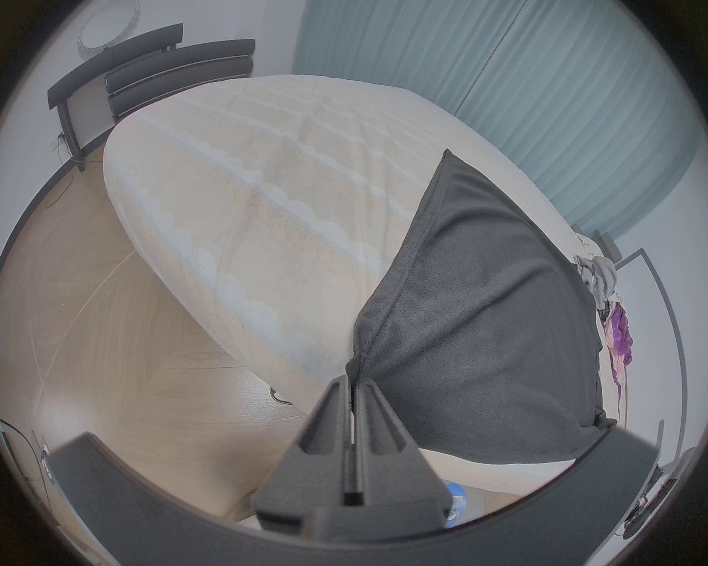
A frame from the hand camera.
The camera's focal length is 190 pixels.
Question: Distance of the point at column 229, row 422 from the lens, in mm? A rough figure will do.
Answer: Approximately 356 millimeters.

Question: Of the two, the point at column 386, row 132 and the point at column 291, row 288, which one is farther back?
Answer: The point at column 386, row 132.

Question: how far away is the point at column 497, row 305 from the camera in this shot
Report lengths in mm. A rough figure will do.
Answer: Approximately 157 millimeters.

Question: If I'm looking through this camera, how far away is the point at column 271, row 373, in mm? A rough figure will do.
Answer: Approximately 112 millimeters.

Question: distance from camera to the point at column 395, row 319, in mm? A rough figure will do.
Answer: Approximately 123 millimeters.

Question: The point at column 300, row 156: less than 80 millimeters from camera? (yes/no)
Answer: No.

